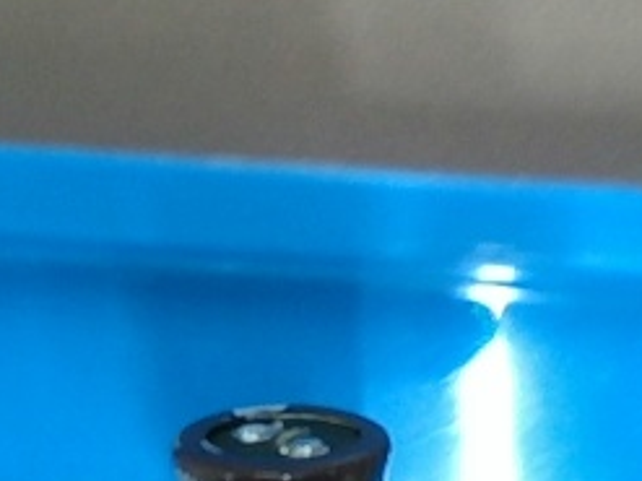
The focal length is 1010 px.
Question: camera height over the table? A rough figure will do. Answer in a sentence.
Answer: The camera is 0.19 m above the table.

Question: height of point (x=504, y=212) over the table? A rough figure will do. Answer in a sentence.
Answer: Measured up from the table, point (x=504, y=212) is at 0.03 m.

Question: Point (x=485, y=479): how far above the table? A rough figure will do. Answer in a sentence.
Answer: Relative to the table, the height of point (x=485, y=479) is 0.00 m.

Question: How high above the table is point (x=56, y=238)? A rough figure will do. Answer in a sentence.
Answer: Measured up from the table, point (x=56, y=238) is at 0.03 m.

